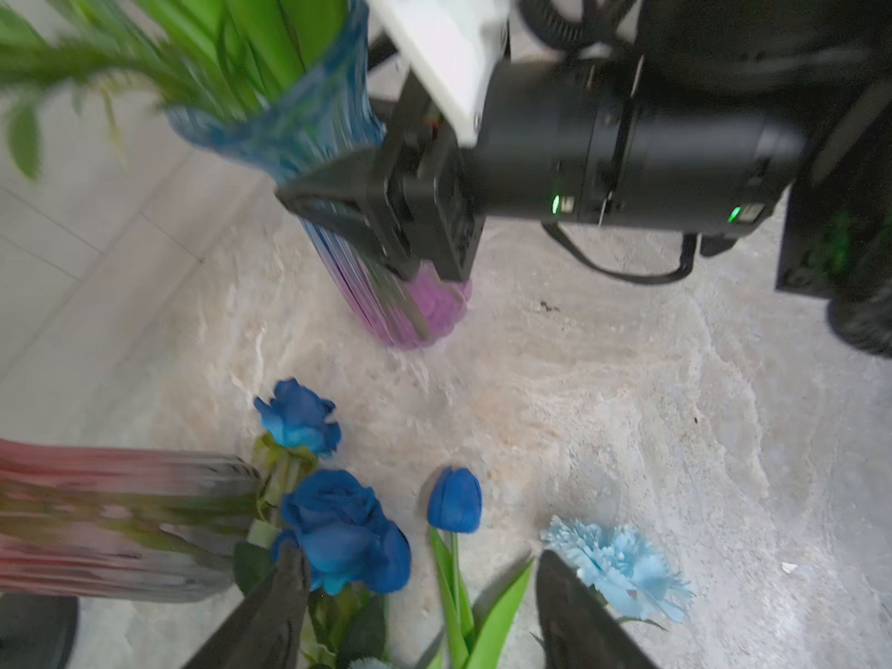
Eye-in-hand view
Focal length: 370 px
To bring the vase located at (x=122, y=523) to the pale blue carnation located at (x=620, y=563), should the robot move it toward the left or the right side of the image?
Answer:
right
To steer the gripper toward the pale blue carnation located at (x=620, y=563), which vertical direction in the image is correct?
Answer:
down
moving the gripper 3 centimeters forward: do the fingertips end up short of the pale blue carnation located at (x=620, y=563)? Yes or no?
Answer:
yes
